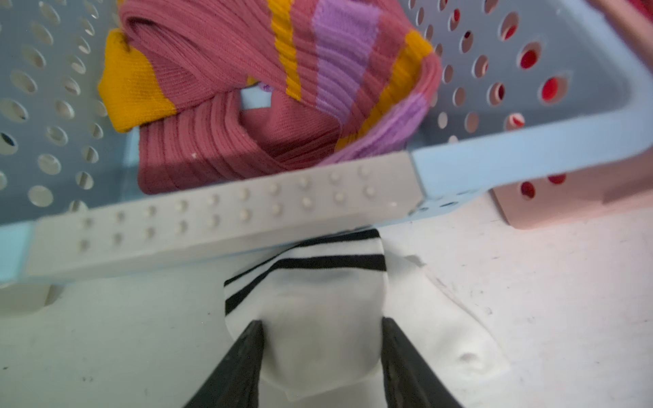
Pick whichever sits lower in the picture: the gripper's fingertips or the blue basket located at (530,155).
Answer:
The gripper's fingertips
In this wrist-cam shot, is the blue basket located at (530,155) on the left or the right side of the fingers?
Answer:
Right
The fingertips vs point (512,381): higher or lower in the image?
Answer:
Higher
